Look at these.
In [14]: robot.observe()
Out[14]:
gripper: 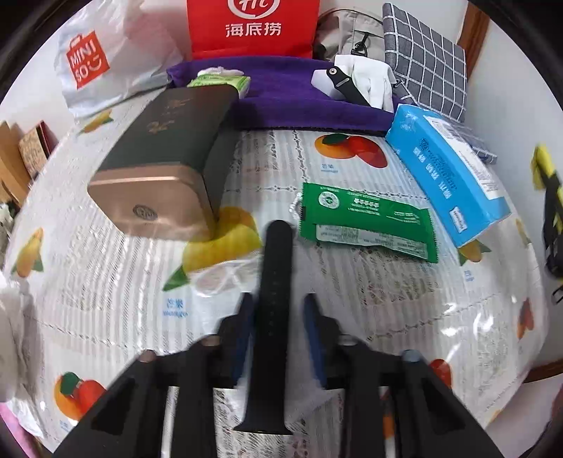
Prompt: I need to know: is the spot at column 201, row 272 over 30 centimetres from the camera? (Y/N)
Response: N.

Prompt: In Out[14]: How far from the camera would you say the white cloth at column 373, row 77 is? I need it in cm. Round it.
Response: 21 centimetres.

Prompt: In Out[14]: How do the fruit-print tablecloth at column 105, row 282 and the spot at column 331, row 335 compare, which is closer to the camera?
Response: The spot at column 331, row 335.

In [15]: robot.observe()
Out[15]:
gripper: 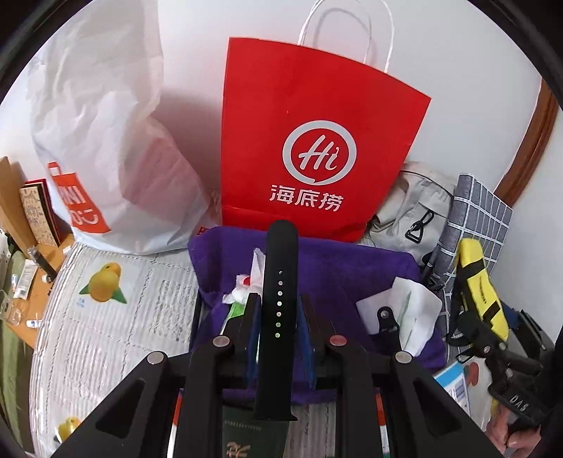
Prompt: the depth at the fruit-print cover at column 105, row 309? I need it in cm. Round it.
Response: 21 centimetres.

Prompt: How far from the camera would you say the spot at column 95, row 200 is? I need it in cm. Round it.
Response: 15 centimetres.

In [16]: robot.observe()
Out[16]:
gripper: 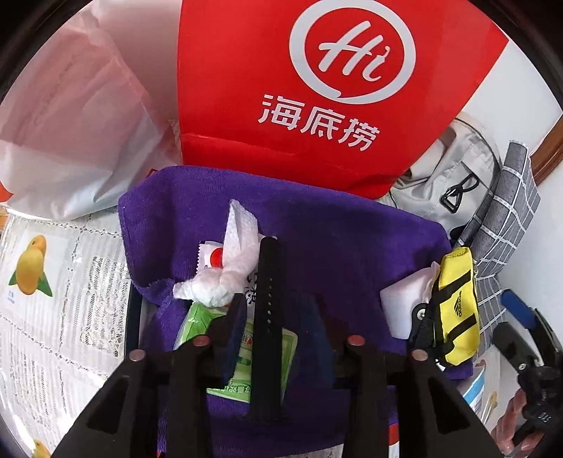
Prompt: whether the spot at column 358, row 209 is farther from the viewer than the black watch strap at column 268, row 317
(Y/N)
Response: Y.

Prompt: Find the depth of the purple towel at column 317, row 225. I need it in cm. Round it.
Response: 20 centimetres.

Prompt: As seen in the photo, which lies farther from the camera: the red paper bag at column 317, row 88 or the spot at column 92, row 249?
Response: The spot at column 92, row 249.

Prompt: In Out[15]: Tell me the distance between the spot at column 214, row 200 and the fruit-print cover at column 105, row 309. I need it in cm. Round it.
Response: 24 centimetres.

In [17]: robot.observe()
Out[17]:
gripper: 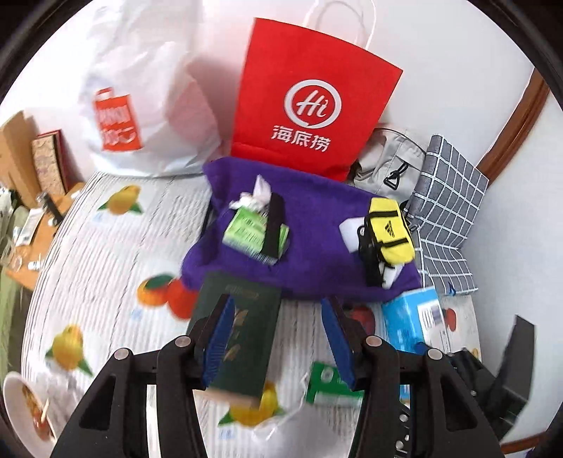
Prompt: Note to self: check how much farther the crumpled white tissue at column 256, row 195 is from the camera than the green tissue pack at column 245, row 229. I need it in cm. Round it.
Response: 5 centimetres.

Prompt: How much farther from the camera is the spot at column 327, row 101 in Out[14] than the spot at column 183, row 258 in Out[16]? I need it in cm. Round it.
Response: 3 centimetres.

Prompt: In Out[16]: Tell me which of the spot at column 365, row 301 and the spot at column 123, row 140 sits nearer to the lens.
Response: The spot at column 123, row 140.

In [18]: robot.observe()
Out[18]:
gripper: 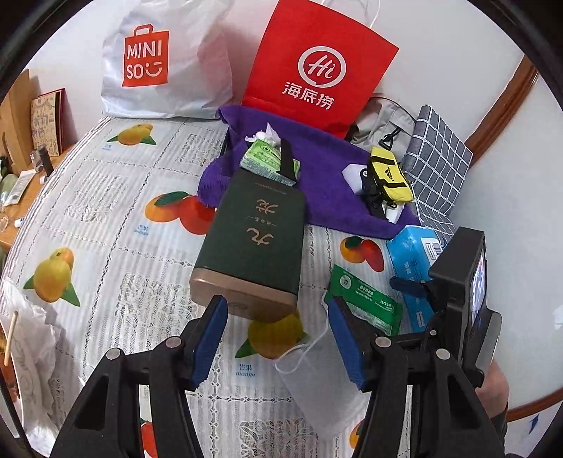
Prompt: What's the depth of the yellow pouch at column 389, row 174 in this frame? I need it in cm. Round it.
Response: 32 centimetres.

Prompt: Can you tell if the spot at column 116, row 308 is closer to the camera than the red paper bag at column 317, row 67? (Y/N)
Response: Y.

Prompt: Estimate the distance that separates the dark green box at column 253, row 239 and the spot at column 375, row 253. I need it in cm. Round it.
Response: 21 centimetres.

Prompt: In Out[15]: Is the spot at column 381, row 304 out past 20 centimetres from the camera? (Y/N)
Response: Y.

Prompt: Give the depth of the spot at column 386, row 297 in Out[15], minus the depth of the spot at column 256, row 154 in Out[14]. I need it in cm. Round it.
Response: 6 centimetres.

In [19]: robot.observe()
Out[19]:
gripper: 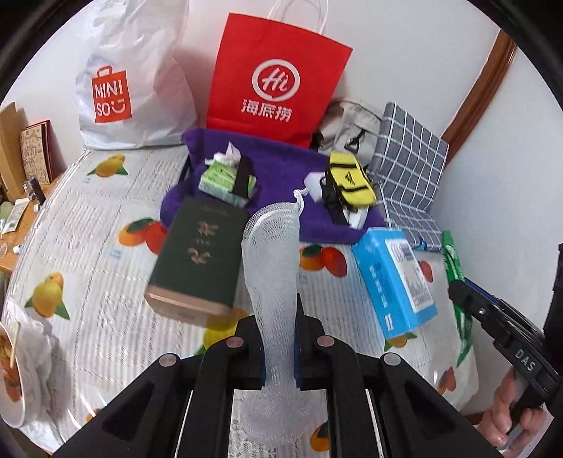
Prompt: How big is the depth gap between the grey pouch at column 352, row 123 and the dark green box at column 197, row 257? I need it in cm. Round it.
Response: 22 centimetres.

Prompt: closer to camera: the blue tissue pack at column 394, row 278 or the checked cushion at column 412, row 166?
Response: The blue tissue pack.

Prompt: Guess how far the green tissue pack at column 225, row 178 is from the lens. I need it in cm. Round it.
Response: 29 centimetres.

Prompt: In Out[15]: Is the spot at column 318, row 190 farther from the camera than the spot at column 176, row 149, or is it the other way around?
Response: The spot at column 318, row 190.

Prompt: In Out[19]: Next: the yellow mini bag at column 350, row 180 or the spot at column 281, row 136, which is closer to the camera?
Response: The yellow mini bag at column 350, row 180.

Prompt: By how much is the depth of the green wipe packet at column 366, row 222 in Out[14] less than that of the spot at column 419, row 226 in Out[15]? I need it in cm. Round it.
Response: 15 centimetres.

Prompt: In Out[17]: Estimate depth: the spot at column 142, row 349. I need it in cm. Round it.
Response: 19 centimetres.

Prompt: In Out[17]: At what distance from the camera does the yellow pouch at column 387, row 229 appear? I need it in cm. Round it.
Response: 30 centimetres.

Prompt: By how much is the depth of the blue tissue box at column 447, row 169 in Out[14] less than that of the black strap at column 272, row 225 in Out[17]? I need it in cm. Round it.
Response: 14 centimetres.

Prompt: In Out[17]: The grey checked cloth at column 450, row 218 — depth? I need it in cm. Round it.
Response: 37 centimetres.

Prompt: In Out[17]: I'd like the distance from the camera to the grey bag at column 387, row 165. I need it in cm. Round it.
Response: 37 centimetres.

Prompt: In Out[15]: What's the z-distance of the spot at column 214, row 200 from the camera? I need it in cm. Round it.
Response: 33 centimetres.

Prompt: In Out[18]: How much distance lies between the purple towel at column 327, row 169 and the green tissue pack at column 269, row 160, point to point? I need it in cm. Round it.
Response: 14 centimetres.

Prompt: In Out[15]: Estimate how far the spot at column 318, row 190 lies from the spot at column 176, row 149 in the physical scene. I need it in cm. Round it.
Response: 19 centimetres.

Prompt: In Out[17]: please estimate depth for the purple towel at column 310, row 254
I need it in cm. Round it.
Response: 31 centimetres.

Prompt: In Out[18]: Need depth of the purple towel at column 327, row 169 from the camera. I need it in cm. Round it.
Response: 36 centimetres.

